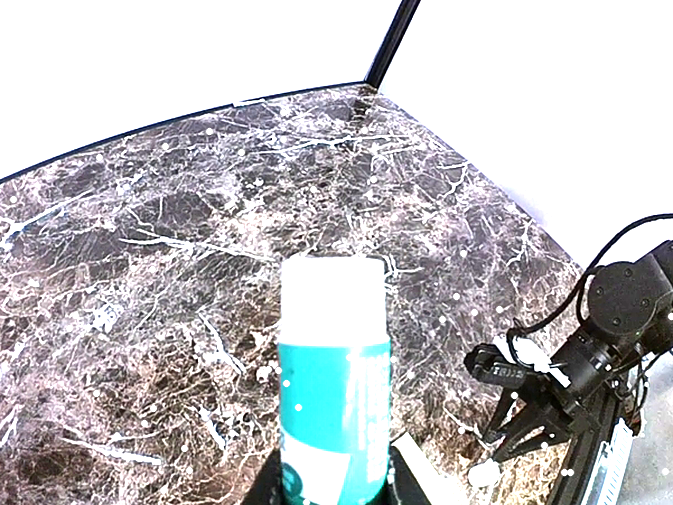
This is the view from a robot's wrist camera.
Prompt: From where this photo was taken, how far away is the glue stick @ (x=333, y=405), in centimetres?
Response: Approximately 7 centimeters.

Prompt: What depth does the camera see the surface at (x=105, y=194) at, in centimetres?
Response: Approximately 39 centimeters.

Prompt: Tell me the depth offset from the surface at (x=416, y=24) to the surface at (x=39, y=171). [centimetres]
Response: Approximately -39 centimeters.

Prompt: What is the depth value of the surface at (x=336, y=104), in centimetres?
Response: Approximately 70 centimeters.

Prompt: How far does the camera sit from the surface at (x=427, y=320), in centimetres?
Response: Approximately 44 centimeters.

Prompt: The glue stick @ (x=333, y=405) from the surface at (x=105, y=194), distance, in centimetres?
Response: Approximately 43 centimeters.

